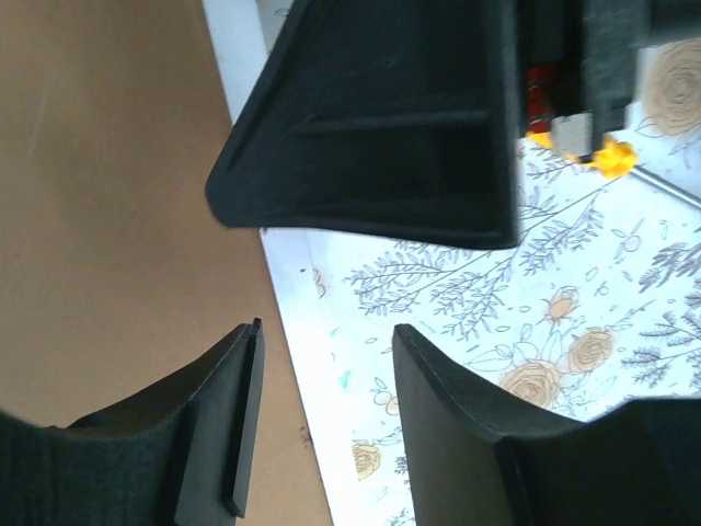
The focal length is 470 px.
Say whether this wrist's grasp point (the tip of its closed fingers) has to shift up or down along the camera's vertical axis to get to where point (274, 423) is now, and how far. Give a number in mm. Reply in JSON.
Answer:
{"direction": "down", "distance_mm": 58}

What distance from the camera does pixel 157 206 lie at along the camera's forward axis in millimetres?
181

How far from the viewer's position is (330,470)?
0.268 m

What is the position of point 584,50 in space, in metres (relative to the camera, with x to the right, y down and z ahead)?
(0.046, -0.042, 0.094)

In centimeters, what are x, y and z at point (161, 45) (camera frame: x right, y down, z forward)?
(-6.6, -7.6, 16.2)

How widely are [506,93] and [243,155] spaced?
0.062m

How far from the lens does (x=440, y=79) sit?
91 millimetres

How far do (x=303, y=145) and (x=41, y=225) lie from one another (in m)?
0.128

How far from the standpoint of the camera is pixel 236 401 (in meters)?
0.101

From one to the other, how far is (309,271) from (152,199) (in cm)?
7.1

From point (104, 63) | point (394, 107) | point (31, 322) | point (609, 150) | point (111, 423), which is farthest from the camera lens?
point (609, 150)

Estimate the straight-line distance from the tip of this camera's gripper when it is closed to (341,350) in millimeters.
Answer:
96

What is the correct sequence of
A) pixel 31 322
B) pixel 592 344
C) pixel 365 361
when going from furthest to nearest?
pixel 592 344
pixel 365 361
pixel 31 322

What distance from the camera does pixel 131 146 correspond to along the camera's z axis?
17.2 centimetres

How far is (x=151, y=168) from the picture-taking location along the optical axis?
176 mm

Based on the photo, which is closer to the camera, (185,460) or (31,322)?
(185,460)

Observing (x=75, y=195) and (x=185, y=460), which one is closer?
(x=185, y=460)

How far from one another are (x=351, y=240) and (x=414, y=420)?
12.9cm

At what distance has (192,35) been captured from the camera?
0.536 ft

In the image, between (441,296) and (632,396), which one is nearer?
(441,296)

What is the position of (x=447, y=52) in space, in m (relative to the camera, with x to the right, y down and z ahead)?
(0.018, -0.039, 0.089)

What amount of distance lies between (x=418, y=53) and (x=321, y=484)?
247 millimetres

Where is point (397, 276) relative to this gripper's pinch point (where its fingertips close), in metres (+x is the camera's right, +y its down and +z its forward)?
(0.030, -0.014, 0.084)

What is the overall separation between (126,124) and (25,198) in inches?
1.88

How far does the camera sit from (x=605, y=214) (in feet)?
0.792

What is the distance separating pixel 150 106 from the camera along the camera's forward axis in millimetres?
168

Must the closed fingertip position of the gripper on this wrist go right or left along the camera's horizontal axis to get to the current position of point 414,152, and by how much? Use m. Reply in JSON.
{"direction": "right", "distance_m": 0.020}
